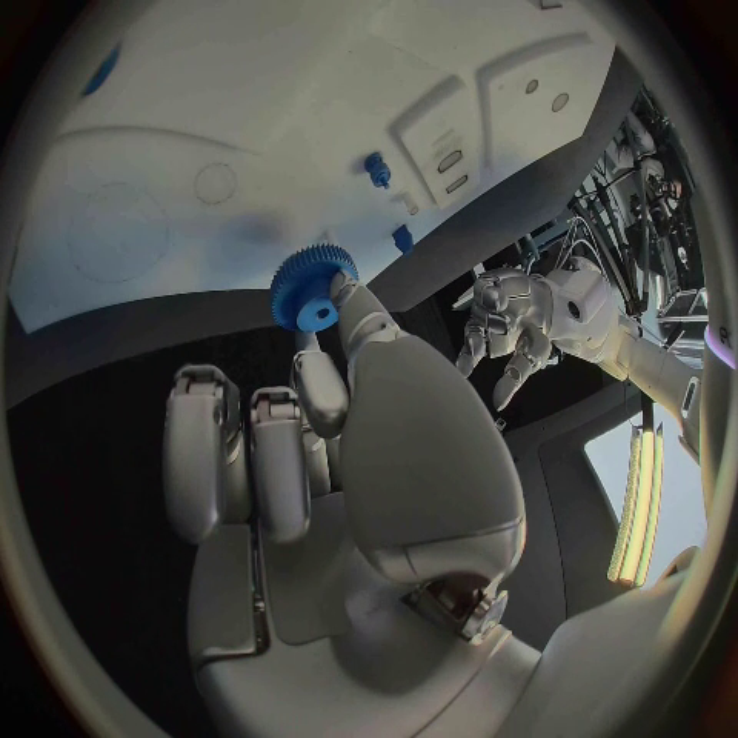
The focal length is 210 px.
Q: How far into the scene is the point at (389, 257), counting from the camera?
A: 27.0 centimeters
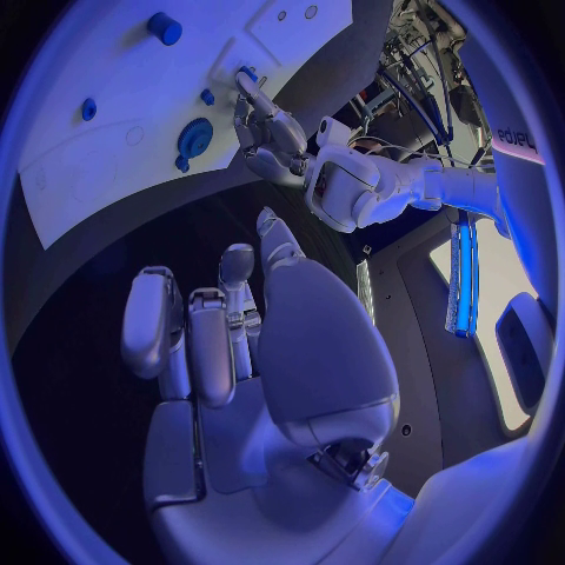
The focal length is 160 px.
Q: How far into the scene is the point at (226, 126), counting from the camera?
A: 22.7 centimeters
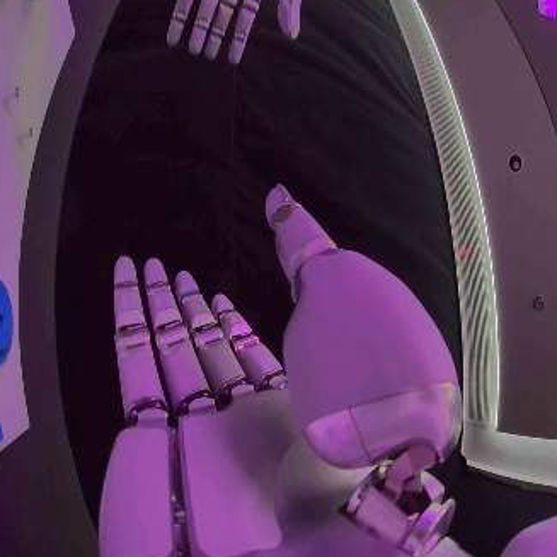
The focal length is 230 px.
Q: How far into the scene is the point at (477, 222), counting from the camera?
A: 86.2 centimeters
